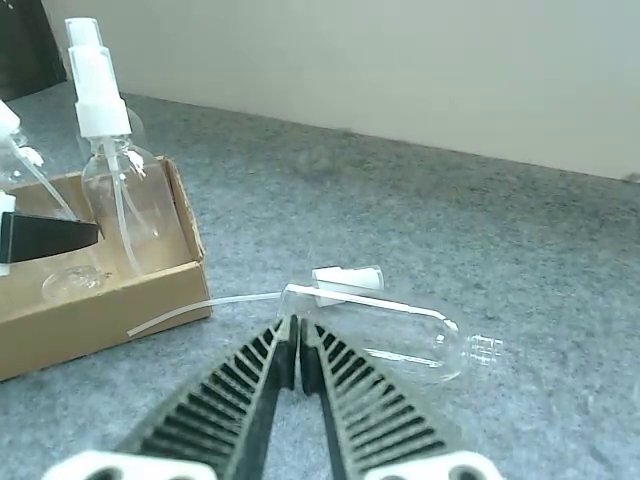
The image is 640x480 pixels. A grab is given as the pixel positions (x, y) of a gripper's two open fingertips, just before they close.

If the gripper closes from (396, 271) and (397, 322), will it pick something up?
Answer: No

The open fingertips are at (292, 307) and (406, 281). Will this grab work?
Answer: Yes

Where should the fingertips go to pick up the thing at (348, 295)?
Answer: [[331, 338], [359, 254]]

